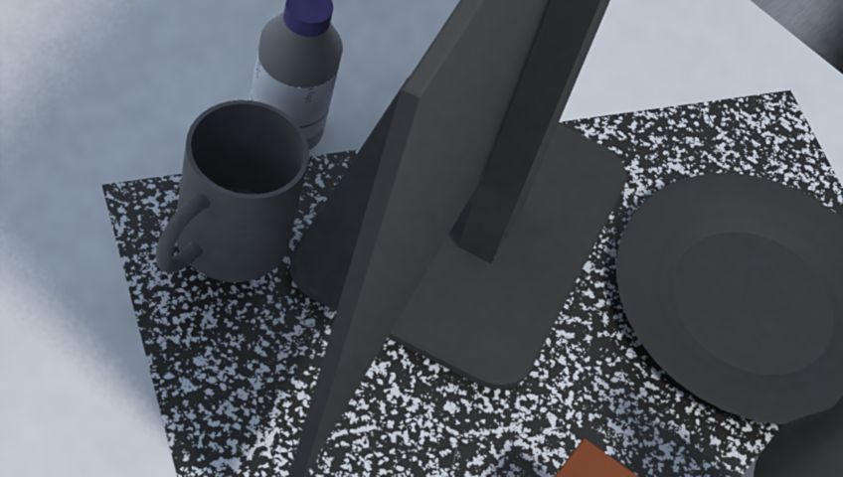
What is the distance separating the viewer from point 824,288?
113.8cm

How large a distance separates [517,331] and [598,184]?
5.53 inches

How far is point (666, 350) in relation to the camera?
3.519ft

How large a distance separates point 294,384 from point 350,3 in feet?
1.057

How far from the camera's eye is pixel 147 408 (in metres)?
0.992

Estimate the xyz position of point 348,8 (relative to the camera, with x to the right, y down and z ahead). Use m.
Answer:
(-0.053, -0.167, 1.205)

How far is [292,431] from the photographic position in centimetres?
100.1

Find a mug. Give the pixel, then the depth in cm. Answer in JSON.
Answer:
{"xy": [227, 219], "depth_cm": 99.8}

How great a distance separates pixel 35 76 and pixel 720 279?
481 mm

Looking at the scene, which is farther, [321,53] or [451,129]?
[321,53]

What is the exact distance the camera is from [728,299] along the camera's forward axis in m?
1.117

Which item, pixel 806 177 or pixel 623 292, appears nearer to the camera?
pixel 623 292

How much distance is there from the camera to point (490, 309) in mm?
1068

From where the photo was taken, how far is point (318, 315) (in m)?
1.052

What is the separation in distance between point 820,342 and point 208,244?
0.413m

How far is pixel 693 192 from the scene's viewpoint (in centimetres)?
115.2

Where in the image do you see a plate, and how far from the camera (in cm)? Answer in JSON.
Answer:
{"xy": [739, 293], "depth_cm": 112.2}

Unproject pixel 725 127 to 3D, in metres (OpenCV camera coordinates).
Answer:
(0.221, -0.081, 1.210)
